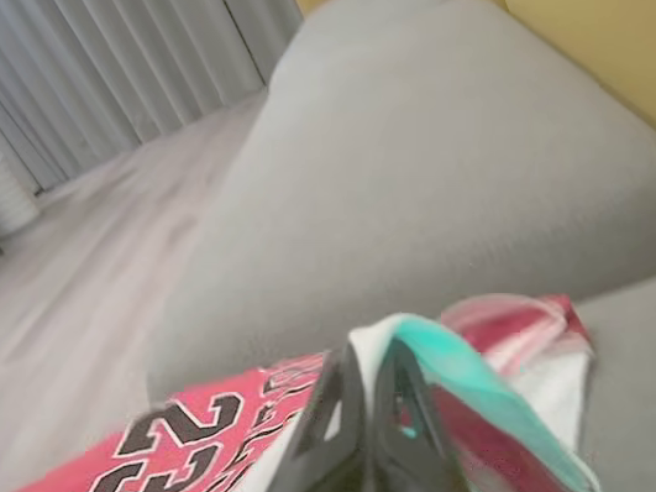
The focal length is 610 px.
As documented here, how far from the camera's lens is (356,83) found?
1.06 metres

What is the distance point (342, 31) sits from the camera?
1.73m

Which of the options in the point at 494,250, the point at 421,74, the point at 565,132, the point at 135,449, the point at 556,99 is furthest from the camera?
the point at 421,74

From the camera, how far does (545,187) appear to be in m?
0.53

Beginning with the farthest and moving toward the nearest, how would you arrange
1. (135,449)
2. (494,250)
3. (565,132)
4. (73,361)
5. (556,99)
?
(73,361) → (556,99) → (565,132) → (494,250) → (135,449)

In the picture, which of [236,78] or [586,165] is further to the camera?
[236,78]

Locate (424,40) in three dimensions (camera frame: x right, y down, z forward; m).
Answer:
(0.174, -0.367, 1.127)

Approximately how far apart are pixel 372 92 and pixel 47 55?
133.03 inches

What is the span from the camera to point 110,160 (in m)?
4.04

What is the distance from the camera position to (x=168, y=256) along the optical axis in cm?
194.2

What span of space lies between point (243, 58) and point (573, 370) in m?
3.71

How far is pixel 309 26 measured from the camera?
2317mm

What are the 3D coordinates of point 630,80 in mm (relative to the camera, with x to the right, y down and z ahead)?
(331, -180, 667)

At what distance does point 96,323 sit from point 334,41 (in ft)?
3.29

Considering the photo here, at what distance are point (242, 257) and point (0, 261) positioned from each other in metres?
2.75

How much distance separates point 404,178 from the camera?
0.64 m

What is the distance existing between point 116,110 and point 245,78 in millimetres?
823

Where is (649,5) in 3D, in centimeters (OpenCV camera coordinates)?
(29.3, -21.9, 56.0)

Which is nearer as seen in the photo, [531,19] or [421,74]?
[421,74]

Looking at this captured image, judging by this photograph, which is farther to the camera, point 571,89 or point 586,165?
point 571,89

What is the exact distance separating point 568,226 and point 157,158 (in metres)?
3.15

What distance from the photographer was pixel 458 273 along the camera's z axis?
51.3 cm

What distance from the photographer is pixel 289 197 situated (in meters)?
0.73
